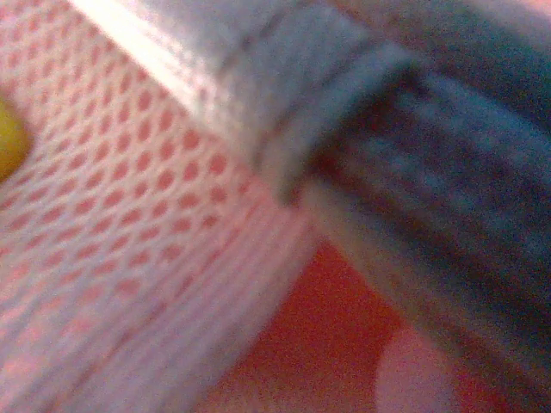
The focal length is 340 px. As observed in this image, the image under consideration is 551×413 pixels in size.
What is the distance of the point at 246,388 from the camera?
60 millimetres

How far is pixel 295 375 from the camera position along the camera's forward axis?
0.208 feet
